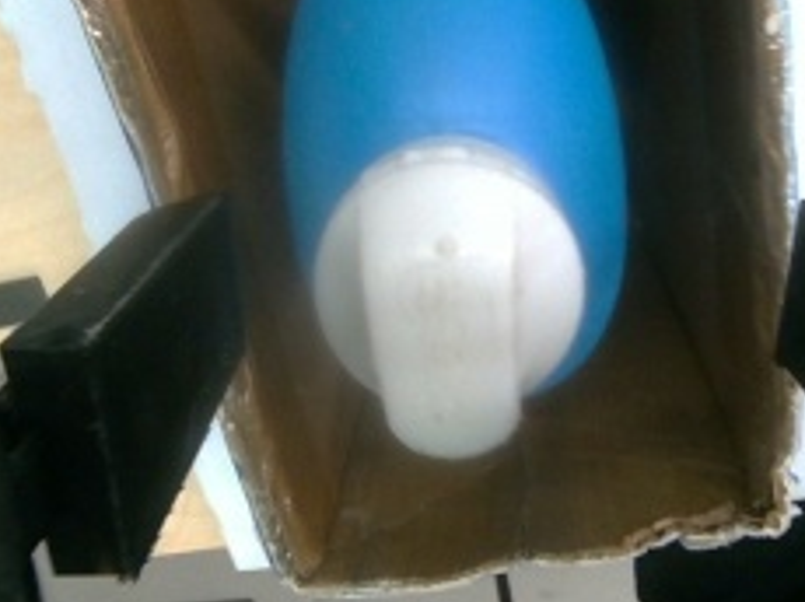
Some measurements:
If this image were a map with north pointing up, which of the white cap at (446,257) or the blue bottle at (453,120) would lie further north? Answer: the blue bottle
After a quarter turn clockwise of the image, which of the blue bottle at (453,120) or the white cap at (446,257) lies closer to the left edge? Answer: the white cap
